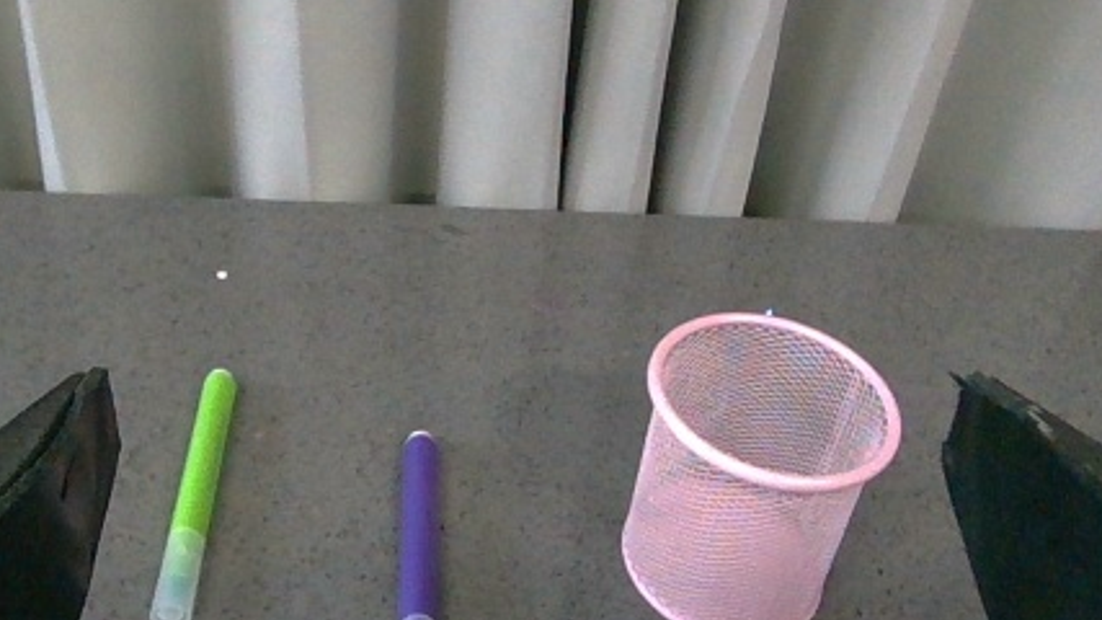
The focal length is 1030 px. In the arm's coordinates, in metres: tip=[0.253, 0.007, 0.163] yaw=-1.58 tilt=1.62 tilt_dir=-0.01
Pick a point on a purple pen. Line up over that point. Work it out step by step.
Purple pen: at (419, 461)
Going straight down, the gripper lands: below the picture
Offset right in the picture ≈ -0.006 m
Offset up in the picture ≈ 0.276 m
Picture right, in the arm's axes = (cos(yaw), sin(yaw)) = (cos(-1.58), sin(-1.58)) = (-0.009, -1.000)
Picture up, in the arm's axes = (-sin(yaw), cos(yaw)) = (1.000, -0.009)
Move = offset right · picture right + offset up · picture up = -0.006 · (-0.009, -1.000) + 0.276 · (1.000, -0.009) = (0.276, 0.004) m
New position = tip + move = (0.253, 0.007) + (0.276, 0.004) = (0.529, 0.011) m
Distance to move = √(0.276² + 0.004²) = 0.276 m
Lined up already (within 0.02 m)? 0.276 ≥ 0.02, so no
